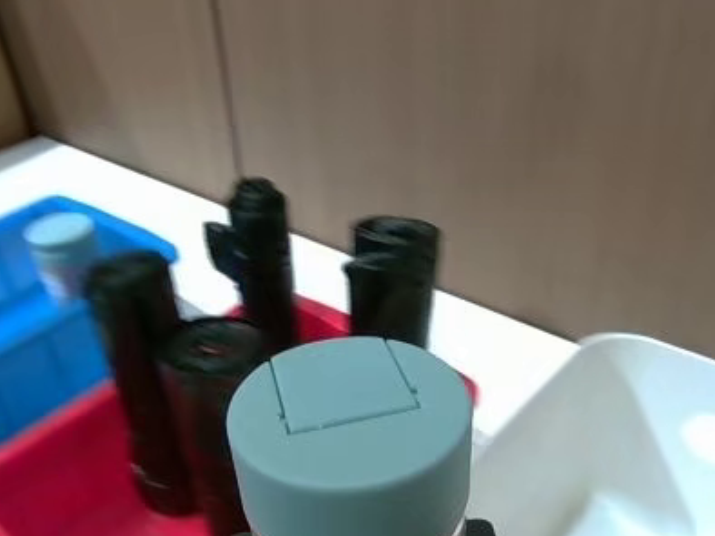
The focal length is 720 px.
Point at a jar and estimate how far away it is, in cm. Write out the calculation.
Position in the image: (345, 427)
Edges: (251, 525), (463, 512)
Size in the image = √((463 - 251)² + (525 - 512)²) = 212 px
Real size ≈ 3.9 cm
Distance from the camera = focal length × real size / size in the image = 720 × 3.9 / 212 = 13.2 cm
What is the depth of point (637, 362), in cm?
36.8
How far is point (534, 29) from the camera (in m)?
0.450
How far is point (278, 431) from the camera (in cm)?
12.6
